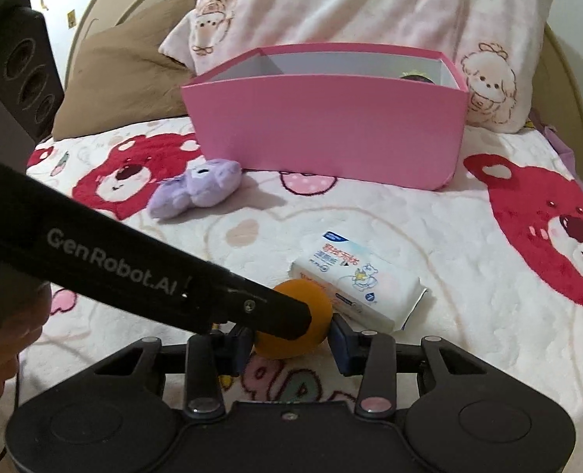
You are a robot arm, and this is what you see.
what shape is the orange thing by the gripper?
round, like a ball
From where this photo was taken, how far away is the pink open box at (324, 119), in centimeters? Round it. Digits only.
26
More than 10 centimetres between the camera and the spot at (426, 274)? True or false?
true
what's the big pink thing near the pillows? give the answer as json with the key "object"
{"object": "open box"}
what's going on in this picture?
a black robotic gripper is at a round orange object on a bed with a cartoon-print sheet, with a small white package, a purple plush toy, a pink open box and pillows behind it.
